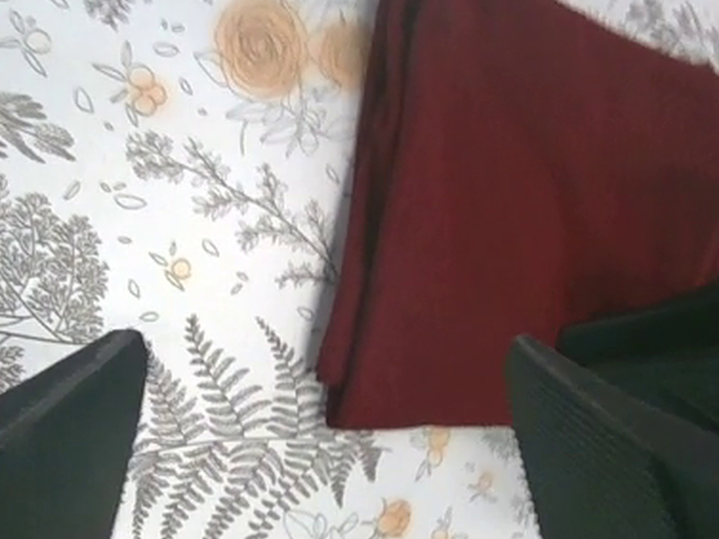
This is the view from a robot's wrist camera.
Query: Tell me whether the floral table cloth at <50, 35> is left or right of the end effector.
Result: left
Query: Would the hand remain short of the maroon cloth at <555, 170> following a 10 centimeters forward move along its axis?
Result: yes
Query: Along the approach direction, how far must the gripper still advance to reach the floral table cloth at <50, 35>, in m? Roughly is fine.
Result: 0.14 meters
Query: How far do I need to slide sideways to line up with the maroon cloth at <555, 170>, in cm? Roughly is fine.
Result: right by 11 centimeters
